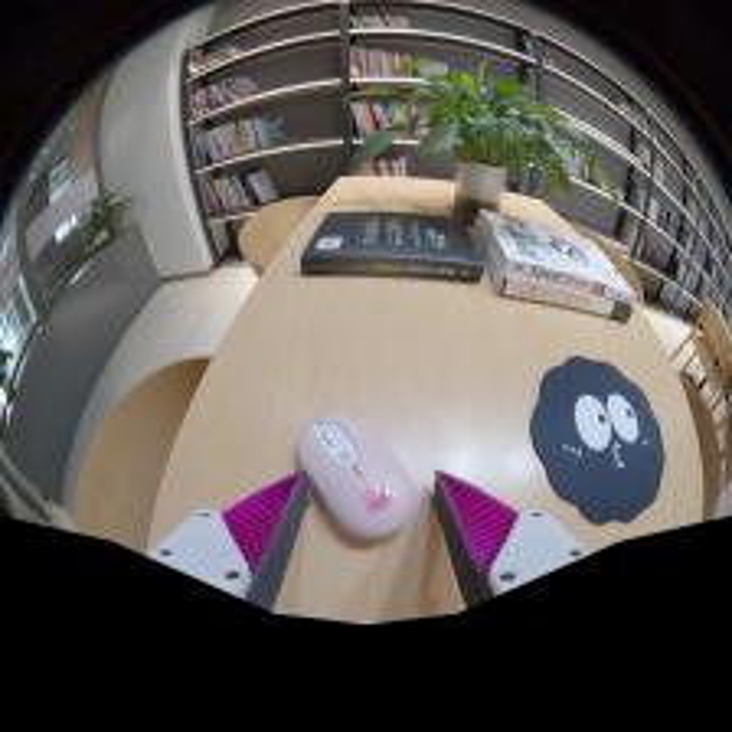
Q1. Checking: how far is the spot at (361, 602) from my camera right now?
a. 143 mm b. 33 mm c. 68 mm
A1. a. 143 mm

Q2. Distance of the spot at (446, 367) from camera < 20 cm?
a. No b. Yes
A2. a. No

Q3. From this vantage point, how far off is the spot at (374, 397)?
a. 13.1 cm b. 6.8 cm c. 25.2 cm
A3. c. 25.2 cm

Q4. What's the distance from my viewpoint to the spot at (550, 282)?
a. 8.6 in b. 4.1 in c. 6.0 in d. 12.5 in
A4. d. 12.5 in

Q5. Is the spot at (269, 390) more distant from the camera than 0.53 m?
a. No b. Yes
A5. a. No

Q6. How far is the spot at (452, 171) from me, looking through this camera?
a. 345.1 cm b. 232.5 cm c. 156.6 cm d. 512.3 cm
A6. c. 156.6 cm

